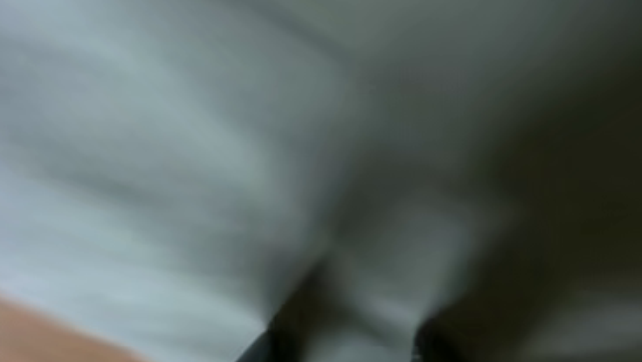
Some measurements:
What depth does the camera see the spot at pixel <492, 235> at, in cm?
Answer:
Looks like 9.7 cm.
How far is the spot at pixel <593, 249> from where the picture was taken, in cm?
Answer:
Somewhere near 8.9 cm.
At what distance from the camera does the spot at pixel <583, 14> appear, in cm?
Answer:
Roughly 6.9 cm from the viewpoint.
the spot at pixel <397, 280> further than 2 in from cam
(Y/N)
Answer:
Y
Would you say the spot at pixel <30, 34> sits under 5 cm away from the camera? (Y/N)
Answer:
N
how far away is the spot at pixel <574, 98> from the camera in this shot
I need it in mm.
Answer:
About 76 mm.
